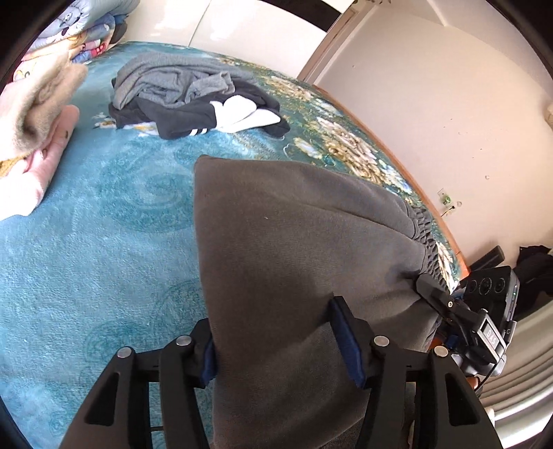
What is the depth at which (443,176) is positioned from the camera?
59.95 inches

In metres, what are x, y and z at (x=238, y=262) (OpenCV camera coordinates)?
(-0.020, 0.010, 0.104)

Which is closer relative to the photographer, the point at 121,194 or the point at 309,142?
the point at 121,194

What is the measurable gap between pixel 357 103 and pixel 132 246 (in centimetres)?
295.9

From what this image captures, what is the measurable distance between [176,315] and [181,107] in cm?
32.0

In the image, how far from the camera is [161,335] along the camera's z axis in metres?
0.150

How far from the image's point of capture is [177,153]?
0.280m

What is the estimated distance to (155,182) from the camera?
0.234 metres

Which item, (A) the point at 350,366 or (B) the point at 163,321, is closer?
(A) the point at 350,366

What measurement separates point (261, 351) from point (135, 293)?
14.0cm

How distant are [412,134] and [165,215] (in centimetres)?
243.1

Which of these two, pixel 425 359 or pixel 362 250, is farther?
pixel 362 250

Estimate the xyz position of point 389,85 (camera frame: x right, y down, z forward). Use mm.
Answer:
(1324, -1883, 1762)

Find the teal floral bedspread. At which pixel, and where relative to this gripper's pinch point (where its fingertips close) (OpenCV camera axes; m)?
(104, 225), offset (-0.187, -0.054, 0.042)

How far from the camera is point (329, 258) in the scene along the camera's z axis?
127 millimetres

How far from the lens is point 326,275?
0.399 ft

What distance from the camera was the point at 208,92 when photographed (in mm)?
283

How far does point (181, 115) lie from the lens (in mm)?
276
